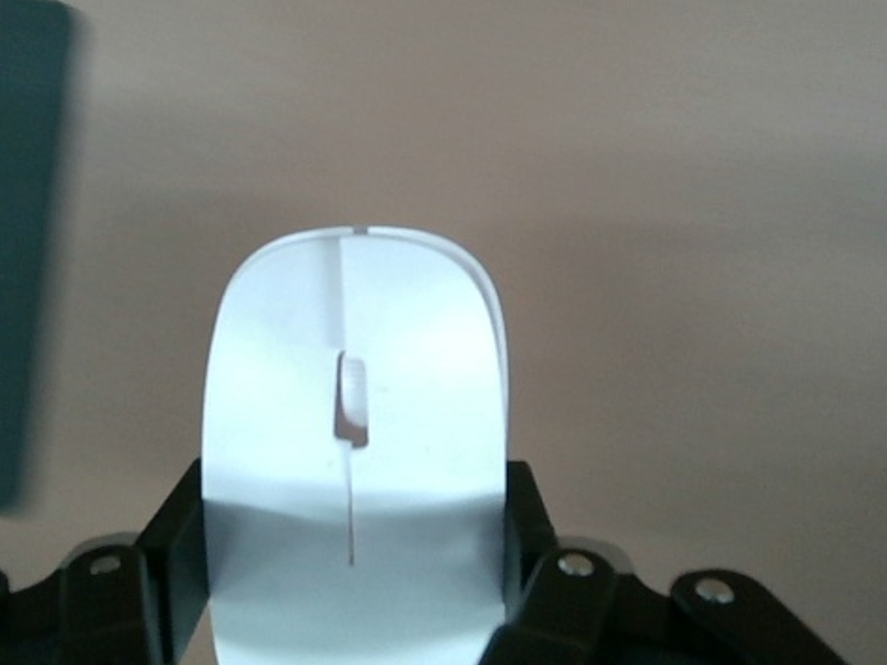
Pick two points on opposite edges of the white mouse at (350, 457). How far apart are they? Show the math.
Actual size ≈ 5.9 cm
Endpoints: (204, 457), (503, 457)
Size in pixels = 503 - 204 = 299 px
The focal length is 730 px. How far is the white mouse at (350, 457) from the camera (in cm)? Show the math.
Depth = focal length * actual size / size in pixels = 730 * 5.9 / 299 = 14.4 cm
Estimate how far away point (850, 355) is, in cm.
26.1
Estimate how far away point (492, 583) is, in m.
0.144
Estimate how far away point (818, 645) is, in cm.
9.5
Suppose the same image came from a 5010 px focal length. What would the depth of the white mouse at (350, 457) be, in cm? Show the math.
Depth = focal length * actual size / size in pixels = 5010 * 5.9 / 299 = 98.9 cm
